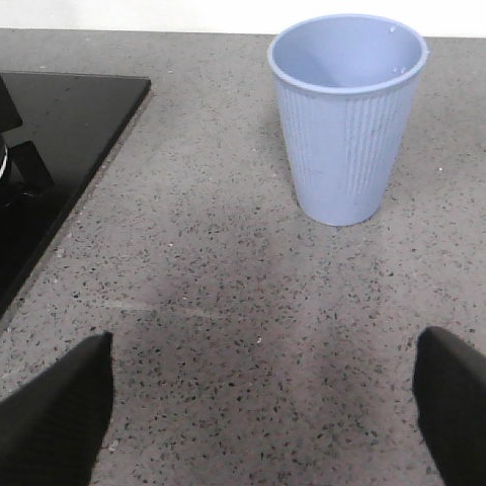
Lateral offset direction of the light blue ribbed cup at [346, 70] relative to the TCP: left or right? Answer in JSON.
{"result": "right"}
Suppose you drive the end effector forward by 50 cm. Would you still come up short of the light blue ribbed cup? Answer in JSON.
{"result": false}
